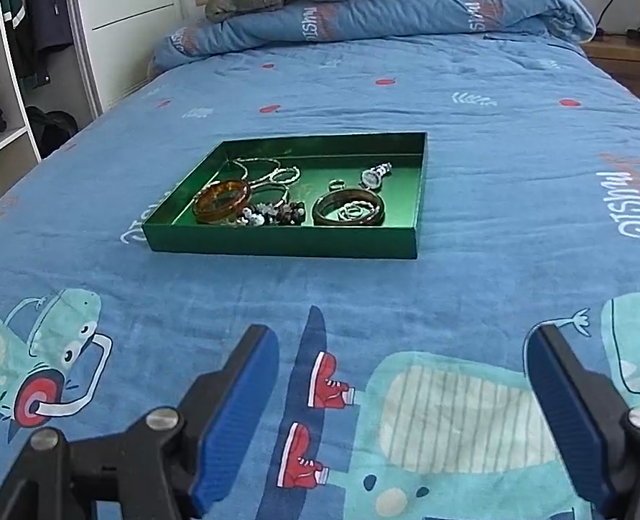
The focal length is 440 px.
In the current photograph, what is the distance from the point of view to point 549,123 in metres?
0.59

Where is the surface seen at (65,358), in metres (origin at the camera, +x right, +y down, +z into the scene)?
(-0.254, 0.101, 0.376)

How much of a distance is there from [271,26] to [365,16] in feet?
1.07

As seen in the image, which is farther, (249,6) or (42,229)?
(249,6)

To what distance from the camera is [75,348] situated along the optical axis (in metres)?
0.38

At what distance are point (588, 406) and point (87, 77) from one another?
1857mm

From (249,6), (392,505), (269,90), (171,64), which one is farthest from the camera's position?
(171,64)

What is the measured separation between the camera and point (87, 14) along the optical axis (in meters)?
1.35

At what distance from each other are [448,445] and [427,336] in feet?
0.30

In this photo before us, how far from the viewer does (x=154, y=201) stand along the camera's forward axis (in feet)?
1.91

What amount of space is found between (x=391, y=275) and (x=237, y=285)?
14.3 centimetres

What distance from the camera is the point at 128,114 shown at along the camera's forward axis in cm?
103.1

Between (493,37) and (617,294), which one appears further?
(493,37)

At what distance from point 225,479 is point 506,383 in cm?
24.4

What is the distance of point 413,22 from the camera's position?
1.23 m

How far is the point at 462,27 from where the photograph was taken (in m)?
1.20

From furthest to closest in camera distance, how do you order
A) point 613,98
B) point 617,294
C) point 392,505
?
point 613,98, point 617,294, point 392,505

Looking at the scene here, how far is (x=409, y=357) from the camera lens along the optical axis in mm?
309

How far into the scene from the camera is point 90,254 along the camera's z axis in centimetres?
50.4

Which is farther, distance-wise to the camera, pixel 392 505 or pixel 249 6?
pixel 249 6

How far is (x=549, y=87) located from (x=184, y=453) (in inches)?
34.89

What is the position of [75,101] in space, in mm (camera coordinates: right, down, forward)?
(-1047, -605, 1547)

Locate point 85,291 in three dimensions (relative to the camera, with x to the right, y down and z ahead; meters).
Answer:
(-0.267, 0.041, 0.447)
